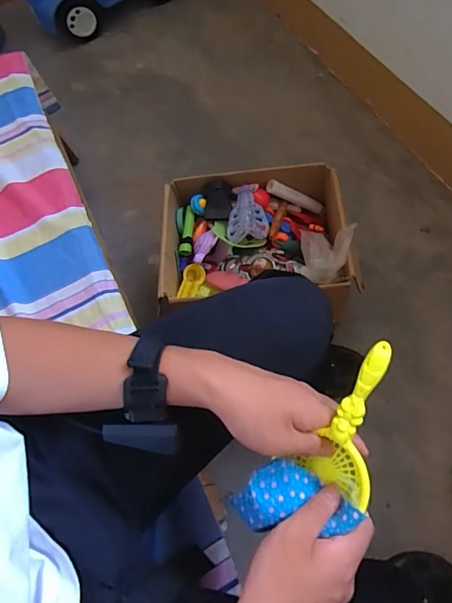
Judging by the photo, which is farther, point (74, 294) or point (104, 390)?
point (74, 294)

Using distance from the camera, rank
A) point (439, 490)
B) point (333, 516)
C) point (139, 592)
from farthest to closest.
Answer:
point (439, 490) → point (139, 592) → point (333, 516)

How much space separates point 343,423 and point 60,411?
0.822ft

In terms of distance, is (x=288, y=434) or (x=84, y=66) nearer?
(x=288, y=434)

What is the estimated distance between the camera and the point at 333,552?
359 millimetres

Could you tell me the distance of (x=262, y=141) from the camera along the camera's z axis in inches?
43.06

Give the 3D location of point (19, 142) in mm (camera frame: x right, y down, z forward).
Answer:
(-403, -319, 812)

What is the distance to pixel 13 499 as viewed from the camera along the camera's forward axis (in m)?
0.37

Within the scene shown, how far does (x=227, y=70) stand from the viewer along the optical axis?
1.31 metres

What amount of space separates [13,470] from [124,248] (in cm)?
78.8

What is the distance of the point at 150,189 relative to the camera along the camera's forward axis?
114.4 cm

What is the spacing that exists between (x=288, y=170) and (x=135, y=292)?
50.8 cm

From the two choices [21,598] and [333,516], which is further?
[333,516]

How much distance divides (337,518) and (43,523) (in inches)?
9.69

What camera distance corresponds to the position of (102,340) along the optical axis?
0.40 metres

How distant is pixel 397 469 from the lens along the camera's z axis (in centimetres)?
82.0

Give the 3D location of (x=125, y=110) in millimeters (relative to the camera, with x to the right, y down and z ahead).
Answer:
(-304, -591, 1217)

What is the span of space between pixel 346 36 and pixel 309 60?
174 millimetres

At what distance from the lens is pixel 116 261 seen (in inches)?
43.29

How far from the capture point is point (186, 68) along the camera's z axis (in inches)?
52.22

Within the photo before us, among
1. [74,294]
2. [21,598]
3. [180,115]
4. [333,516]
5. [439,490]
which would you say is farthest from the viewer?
[180,115]

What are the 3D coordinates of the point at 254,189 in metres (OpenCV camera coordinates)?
(0.061, -0.239, 0.832)

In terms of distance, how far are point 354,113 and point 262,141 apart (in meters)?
0.28
